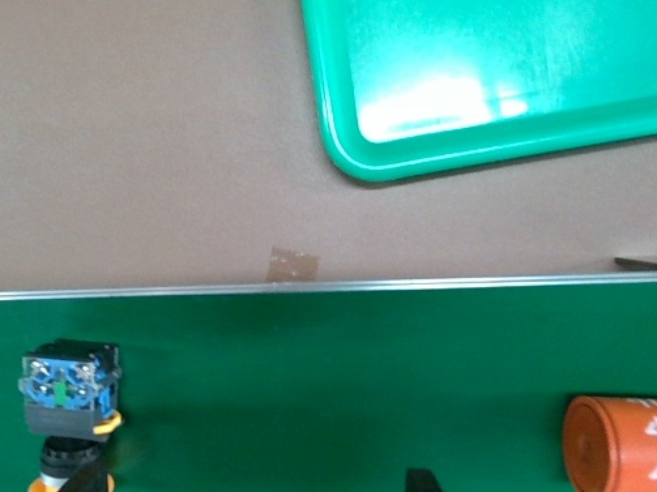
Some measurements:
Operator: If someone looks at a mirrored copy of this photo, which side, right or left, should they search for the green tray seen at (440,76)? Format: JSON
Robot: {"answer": "left"}
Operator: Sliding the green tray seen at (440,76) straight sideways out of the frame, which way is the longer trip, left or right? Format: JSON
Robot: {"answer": "left"}
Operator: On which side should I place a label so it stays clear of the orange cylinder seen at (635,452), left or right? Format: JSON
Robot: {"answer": "left"}
